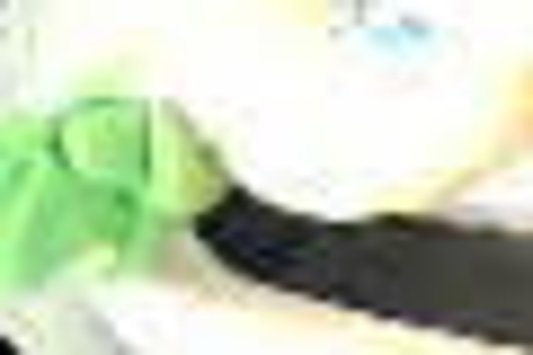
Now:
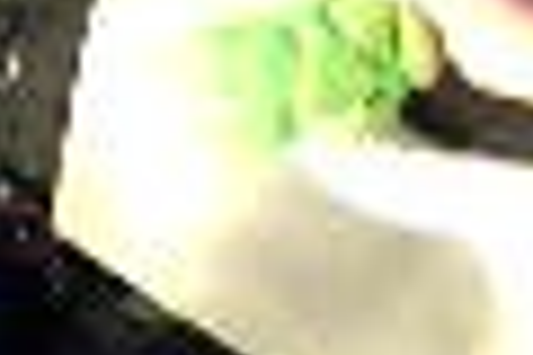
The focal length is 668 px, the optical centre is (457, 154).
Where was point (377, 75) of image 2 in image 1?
[121, 213]
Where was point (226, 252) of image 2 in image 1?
[110, 335]
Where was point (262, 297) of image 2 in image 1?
out of view
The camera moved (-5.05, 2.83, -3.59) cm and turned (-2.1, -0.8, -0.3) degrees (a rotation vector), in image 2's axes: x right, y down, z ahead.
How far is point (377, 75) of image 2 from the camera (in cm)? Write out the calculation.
Same point in image 1: (121, 213)
Lens distortion: too large to triangulate
Depth ≈ 17.4 cm
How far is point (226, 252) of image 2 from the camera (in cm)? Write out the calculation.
Same point in image 1: (110, 335)
Lens distortion: too large to triangulate
Depth ≈ 37.3 cm
